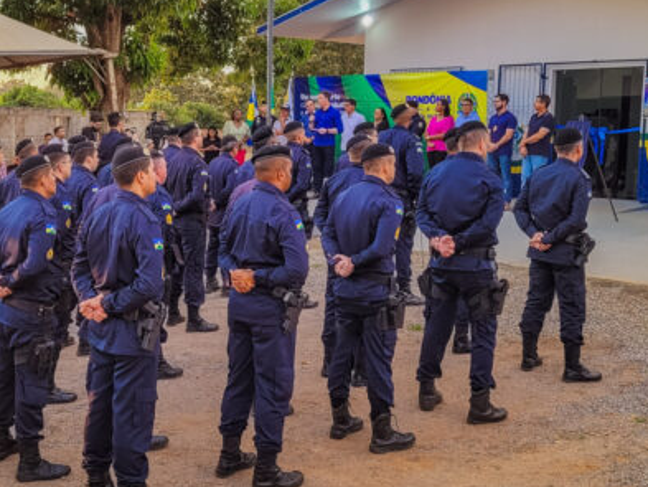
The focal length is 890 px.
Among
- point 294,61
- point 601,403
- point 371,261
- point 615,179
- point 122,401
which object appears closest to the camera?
point 122,401

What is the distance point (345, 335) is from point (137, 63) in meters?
18.3

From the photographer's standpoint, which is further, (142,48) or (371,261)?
(142,48)

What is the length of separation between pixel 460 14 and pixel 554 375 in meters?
12.8

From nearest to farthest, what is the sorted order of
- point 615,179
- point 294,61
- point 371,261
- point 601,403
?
point 371,261
point 601,403
point 615,179
point 294,61

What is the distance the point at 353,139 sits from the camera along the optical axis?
7.95 metres

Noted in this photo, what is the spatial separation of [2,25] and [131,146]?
319 inches

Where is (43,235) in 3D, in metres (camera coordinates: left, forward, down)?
(1.74, 5.40, -0.05)

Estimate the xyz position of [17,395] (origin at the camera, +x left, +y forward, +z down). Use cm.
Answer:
(185, 526, 92)

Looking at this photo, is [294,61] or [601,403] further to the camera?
[294,61]

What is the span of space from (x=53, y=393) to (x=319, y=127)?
12025mm

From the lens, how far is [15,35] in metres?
11.8

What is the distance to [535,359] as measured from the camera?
25.5ft

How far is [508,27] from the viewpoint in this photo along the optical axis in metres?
18.3

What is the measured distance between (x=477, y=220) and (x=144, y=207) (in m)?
2.58

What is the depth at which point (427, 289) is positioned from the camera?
651 cm

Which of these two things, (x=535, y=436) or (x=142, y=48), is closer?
(x=535, y=436)

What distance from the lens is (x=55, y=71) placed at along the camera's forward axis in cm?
2184

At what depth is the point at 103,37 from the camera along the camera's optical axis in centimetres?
2181

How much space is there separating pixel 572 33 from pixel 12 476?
14.8 m

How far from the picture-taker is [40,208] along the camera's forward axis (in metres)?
5.55

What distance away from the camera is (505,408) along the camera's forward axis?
674 centimetres

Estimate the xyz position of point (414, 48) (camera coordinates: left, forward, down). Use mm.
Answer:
(-1945, 19765, -4243)
